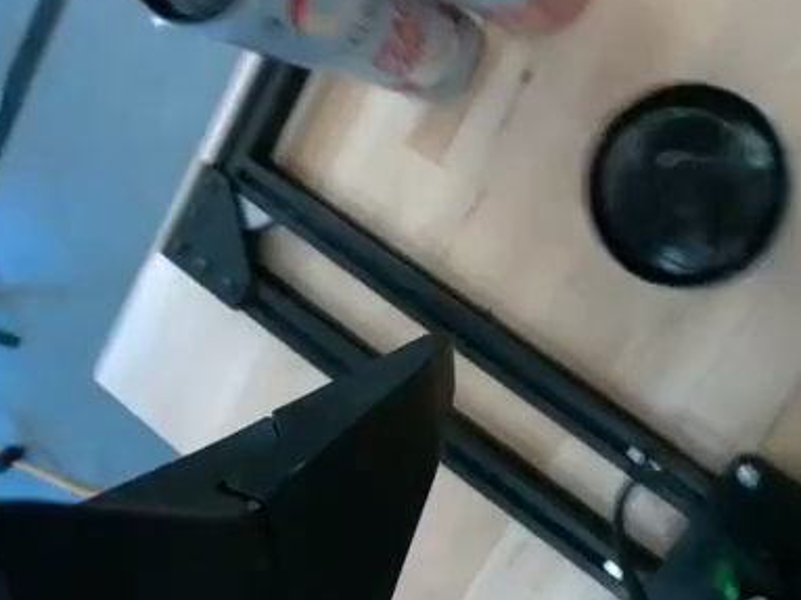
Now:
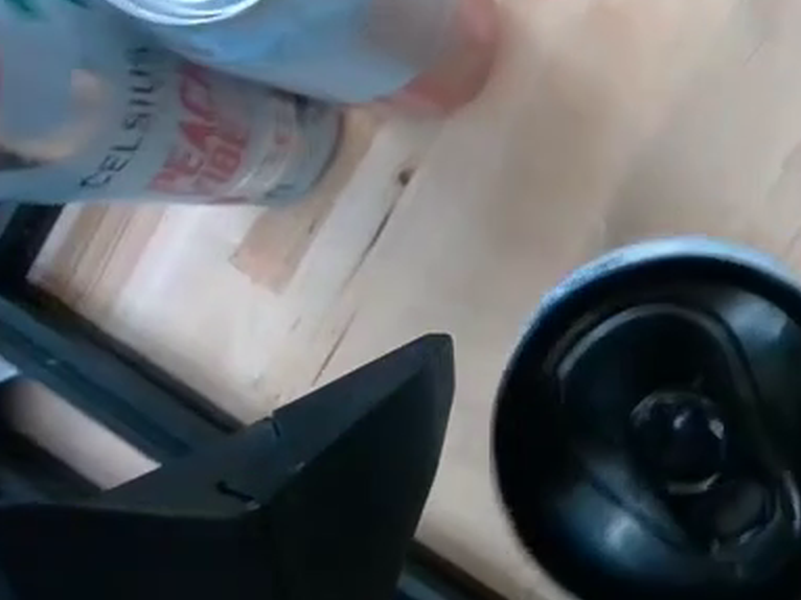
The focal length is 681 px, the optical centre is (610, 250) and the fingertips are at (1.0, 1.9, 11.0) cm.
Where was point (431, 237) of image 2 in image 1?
[544, 122]
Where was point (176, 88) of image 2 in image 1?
out of view
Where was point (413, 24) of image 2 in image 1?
out of view
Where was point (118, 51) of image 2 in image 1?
out of view
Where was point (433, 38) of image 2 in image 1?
out of view
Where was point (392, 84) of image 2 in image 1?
out of view
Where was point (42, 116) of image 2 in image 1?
[327, 5]
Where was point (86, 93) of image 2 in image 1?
out of view
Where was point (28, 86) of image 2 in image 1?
out of view
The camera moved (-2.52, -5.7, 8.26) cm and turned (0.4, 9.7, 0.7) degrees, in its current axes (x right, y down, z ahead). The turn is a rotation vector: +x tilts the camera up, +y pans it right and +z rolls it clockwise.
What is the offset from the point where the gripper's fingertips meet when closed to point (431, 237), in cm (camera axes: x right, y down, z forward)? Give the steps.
Match in image 1: (544, 122)
Lens distortion: small
With the camera's turn undone = (544, 122) rotated by (-0.4, -9.7, -0.7) degrees = (423, 125)
Parallax in y = 125 - 237 = -112 px
Pixels from centre = 125 - 250 = -125 px
Depth = (focal length * move down - pixels from centre * move ahead) / parallax = (681 * (-5.7) - (-125) * 8.26) / (-112) = (-3881.7 - (-1032.5)) / (-112) = -2849.2 / (-112) = 25.4 cm
Right of the camera = (x - centre x) * depth / focal length = (431 - 610) * 25.4 / 681 = -6.7 cm
Down from the camera = (y - centre y) * depth / focal length = (237 - 250) * 25.4 / 681 = -0.5 cm
From the fingertips = (right, down, depth) - fingertips = (-6.7, -0.5, 25.4) - (1.0, 1.9, 11.0) = (-7.7, -2.4, 14.4) cm
Is that point where the fingertips would close? no
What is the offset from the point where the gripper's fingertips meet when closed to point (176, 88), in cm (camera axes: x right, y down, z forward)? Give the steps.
Match in image 1: out of view, so can't triangulate
Estimated depth: about 16.2 cm
Right of the camera: about -10.5 cm
Down from the camera: about -3.9 cm
From the fingertips = (right, down, depth) - fingertips = (-10.5, -3.9, 16.2) - (1.0, 1.9, 11.0) = (-11.5, -5.8, 5.2) cm
Is that point where the fingertips would close? no
